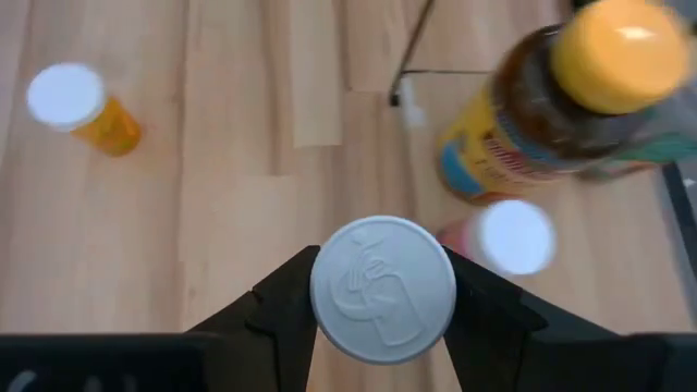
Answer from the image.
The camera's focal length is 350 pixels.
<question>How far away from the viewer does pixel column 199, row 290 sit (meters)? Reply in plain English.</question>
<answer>Pixel column 199, row 290 sits 0.270 m from the camera.</answer>
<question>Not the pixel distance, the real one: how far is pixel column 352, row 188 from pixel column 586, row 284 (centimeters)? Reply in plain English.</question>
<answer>The distance separating pixel column 352, row 188 and pixel column 586, row 284 is roughly 18.8 cm.</answer>
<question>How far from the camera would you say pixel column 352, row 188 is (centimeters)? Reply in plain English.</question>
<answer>From the lens, pixel column 352, row 188 is about 30.1 cm away.</answer>
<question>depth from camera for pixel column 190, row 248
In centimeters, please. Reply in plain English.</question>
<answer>From the lens, pixel column 190, row 248 is about 27.7 cm away.</answer>
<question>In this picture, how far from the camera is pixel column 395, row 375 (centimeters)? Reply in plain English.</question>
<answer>From the viewpoint of this photo, pixel column 395, row 375 is 26.8 cm away.</answer>
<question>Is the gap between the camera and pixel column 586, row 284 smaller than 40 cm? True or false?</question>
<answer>True.</answer>
